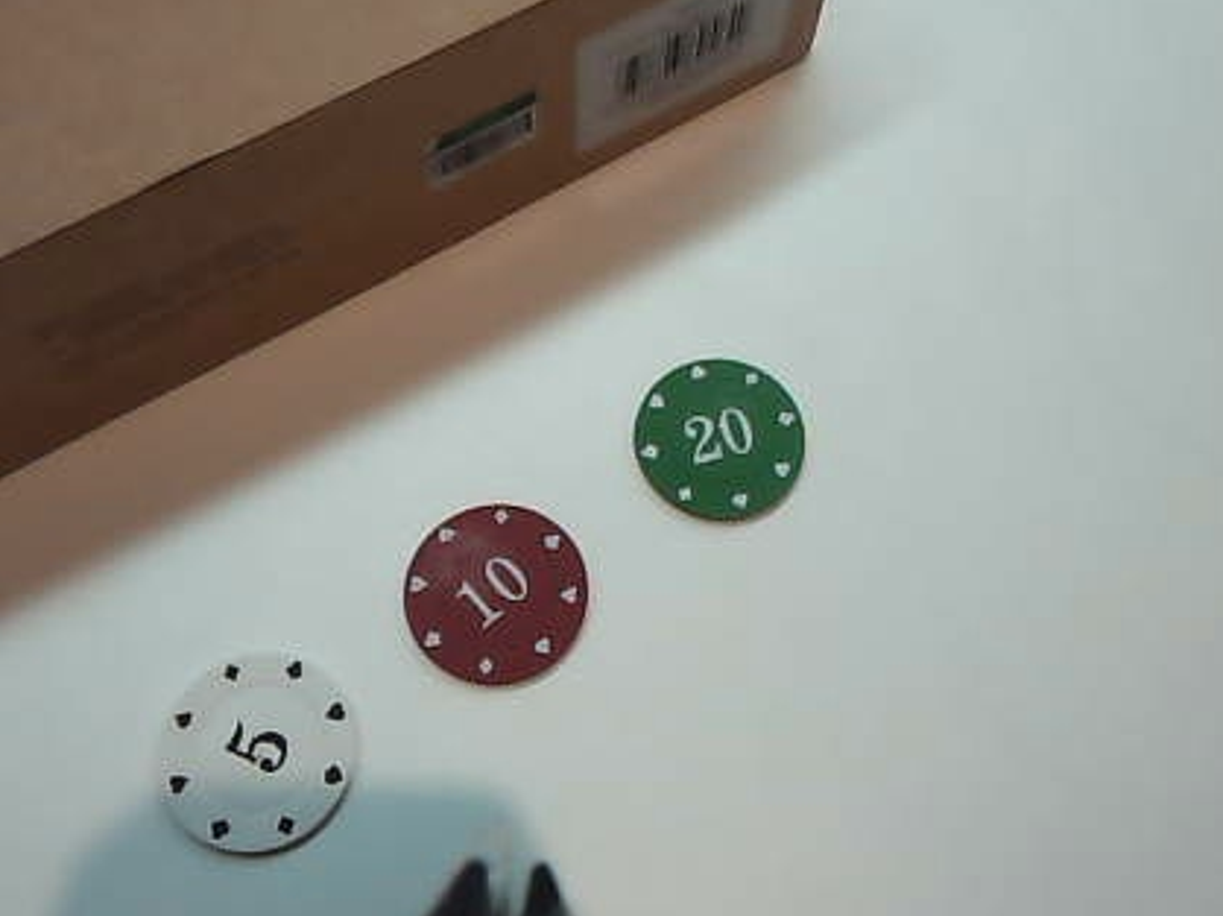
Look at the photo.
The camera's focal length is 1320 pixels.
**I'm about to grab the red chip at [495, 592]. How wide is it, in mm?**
40 mm

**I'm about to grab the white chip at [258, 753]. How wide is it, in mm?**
38 mm

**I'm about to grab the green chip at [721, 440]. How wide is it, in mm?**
38 mm

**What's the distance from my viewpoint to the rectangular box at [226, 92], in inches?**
9.9 in

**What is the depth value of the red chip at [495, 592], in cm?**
28.2 cm

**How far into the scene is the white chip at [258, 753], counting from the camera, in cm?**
26.6 cm

